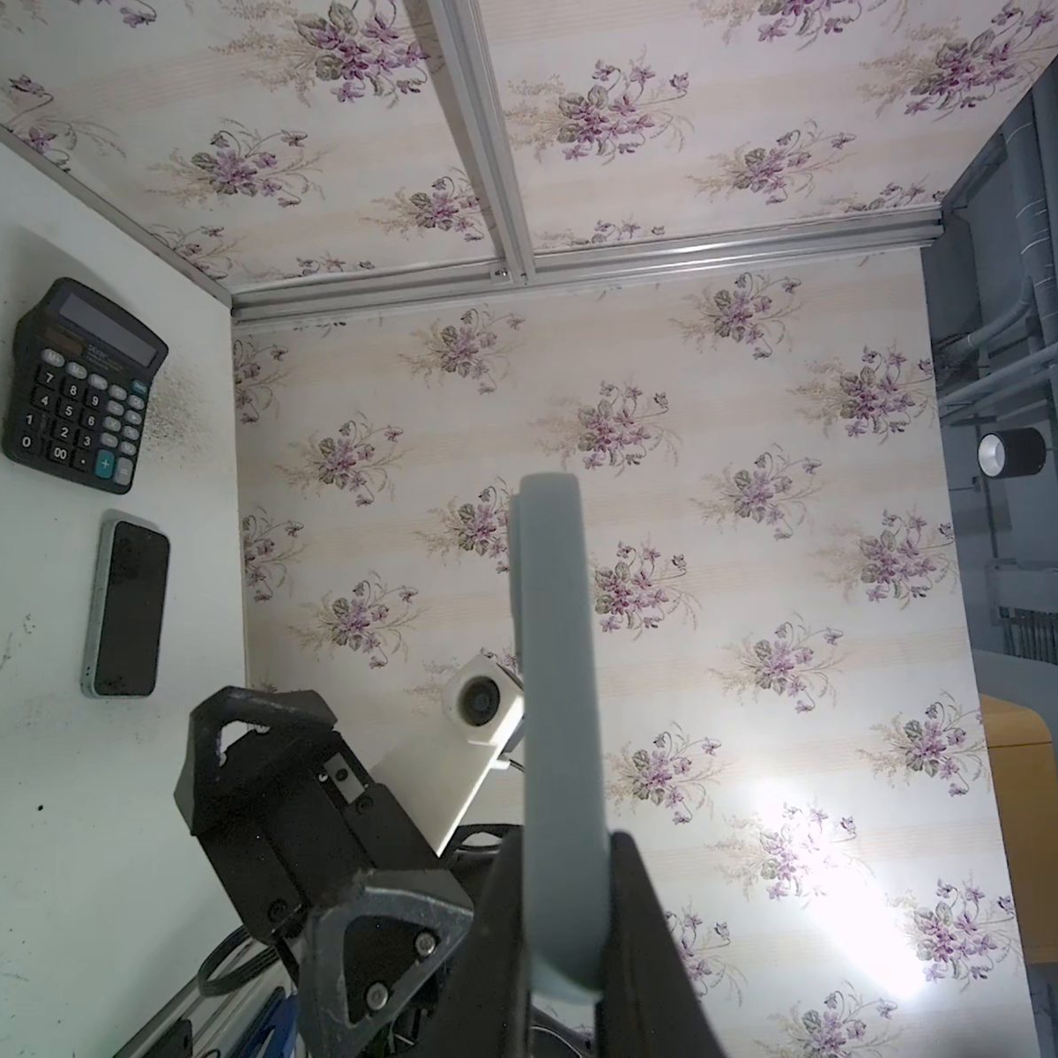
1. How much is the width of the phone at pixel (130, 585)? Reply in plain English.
Around 6 centimeters, I'd say.
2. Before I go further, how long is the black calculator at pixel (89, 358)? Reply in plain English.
around 15 centimeters
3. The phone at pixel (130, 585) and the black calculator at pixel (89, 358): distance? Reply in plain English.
The distance is about 19 centimeters.
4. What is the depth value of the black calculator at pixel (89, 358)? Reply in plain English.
Around 51 centimeters.
